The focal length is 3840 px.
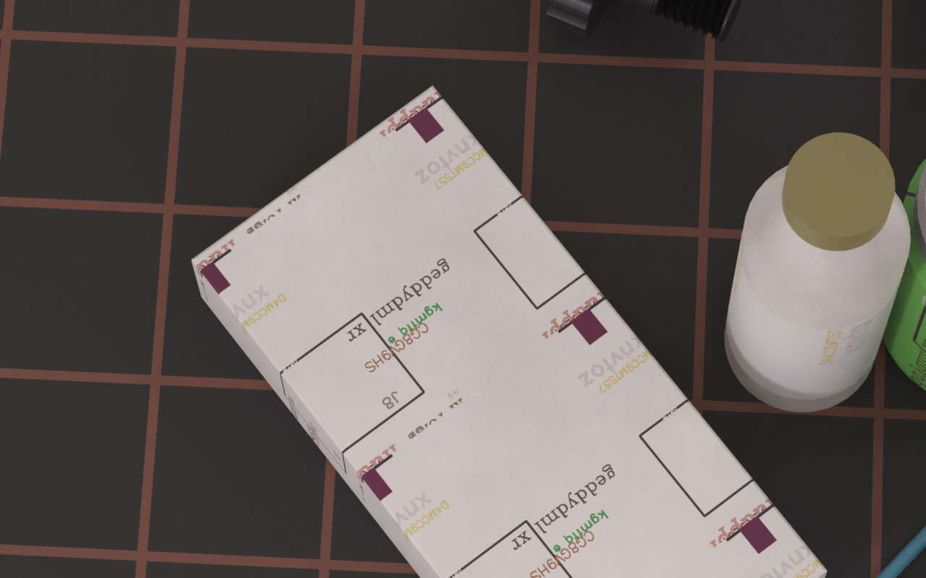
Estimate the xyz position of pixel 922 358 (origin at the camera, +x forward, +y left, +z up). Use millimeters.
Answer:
(1153, -138, -21)

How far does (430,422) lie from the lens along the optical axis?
1.14 meters

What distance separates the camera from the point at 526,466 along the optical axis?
1.14 meters

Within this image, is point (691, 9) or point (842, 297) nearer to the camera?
point (842, 297)

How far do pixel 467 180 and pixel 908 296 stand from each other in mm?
139

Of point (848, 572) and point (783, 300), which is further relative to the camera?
point (848, 572)

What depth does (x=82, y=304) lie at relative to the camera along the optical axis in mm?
1195

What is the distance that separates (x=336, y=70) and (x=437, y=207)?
0.08 metres

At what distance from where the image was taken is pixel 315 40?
1.22m

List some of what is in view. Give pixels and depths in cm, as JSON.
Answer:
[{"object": "bottle", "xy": [817, 274], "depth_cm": 106.8}]

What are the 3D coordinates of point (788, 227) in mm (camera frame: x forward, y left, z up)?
(1062, -90, 17)

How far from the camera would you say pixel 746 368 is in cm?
116.6

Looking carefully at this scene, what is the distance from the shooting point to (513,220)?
1.16m

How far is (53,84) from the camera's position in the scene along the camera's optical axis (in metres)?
1.22

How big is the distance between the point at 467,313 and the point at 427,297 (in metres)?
0.01

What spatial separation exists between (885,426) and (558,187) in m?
0.13

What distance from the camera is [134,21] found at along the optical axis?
122.3cm
